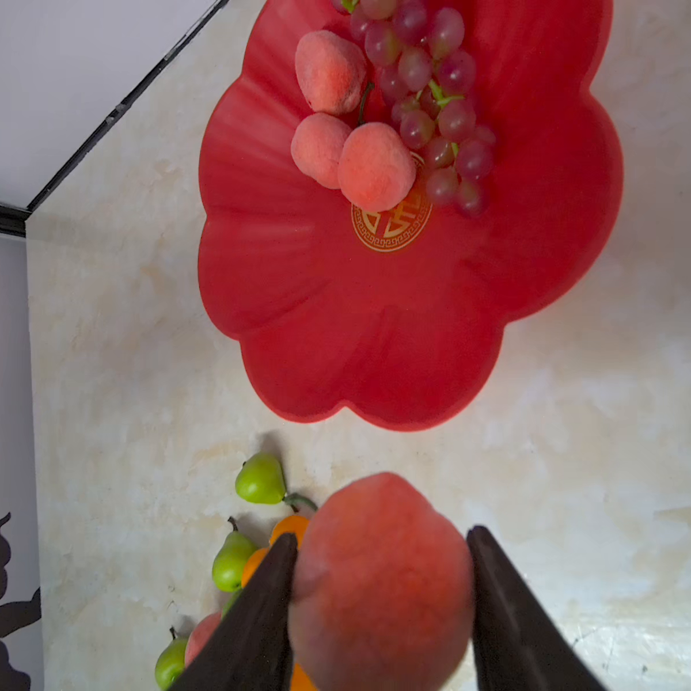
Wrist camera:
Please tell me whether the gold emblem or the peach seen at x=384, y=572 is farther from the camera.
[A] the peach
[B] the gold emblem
[B] the gold emblem
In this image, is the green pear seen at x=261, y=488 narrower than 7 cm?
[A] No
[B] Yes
[B] Yes
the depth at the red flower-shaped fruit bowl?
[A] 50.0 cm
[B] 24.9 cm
[B] 24.9 cm
